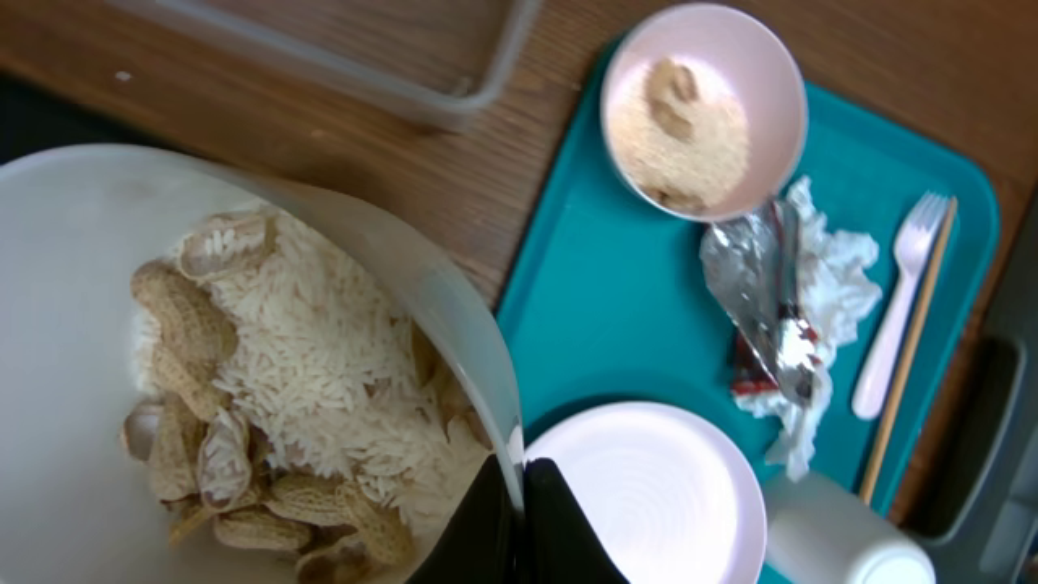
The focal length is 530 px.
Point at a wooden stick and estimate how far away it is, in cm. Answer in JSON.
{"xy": [913, 334], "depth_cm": 36.3}
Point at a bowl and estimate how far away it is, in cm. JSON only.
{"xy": [704, 34], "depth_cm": 30.9}
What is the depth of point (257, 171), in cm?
31.1
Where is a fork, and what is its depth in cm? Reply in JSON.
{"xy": [917, 234], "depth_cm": 36.1}
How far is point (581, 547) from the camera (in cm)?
6.2
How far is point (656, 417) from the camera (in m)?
0.334
